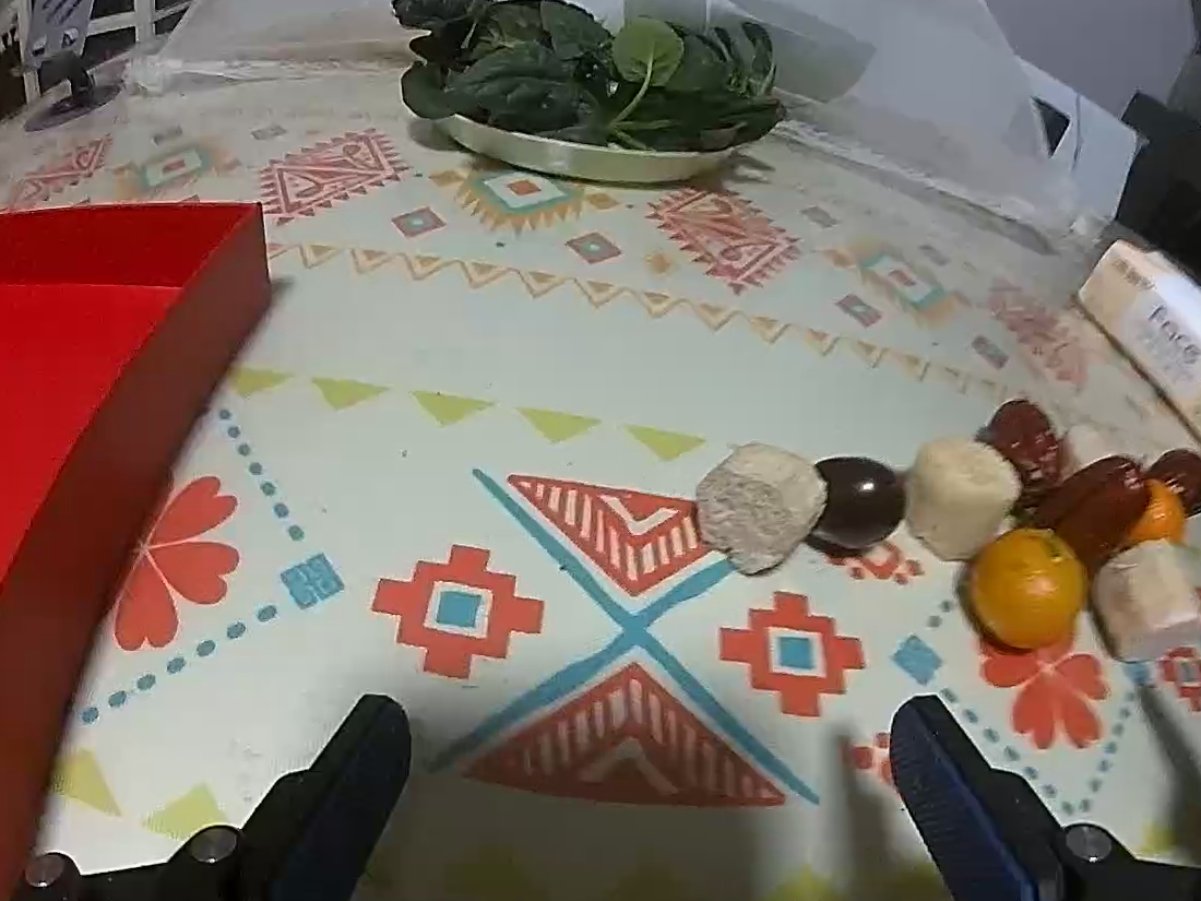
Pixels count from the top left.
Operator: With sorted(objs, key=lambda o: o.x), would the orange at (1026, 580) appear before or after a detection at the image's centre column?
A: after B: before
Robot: A
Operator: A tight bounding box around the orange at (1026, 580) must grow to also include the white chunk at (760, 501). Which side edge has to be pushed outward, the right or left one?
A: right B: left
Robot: B
